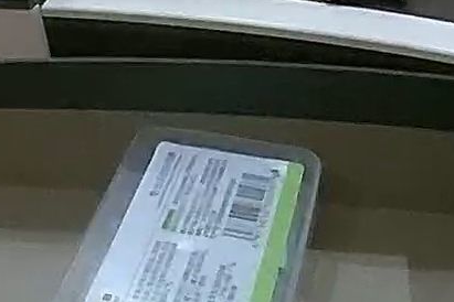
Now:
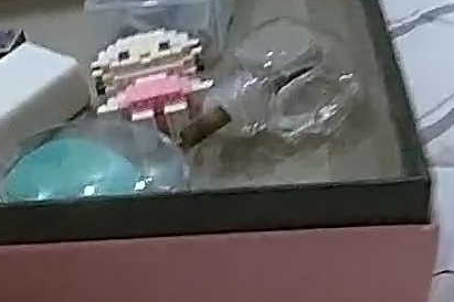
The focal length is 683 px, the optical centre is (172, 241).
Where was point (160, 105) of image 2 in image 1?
out of view
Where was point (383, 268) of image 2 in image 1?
out of view
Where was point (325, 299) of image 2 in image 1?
out of view
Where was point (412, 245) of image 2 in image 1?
out of view
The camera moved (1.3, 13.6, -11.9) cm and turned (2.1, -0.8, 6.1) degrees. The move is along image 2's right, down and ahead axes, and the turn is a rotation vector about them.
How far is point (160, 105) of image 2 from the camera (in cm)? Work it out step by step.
In image 1: out of view, so can't triangulate
Estimated depth ≈ 24.4 cm
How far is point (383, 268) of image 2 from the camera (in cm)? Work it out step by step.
In image 1: out of view, so can't triangulate
Estimated depth ≈ 16.8 cm
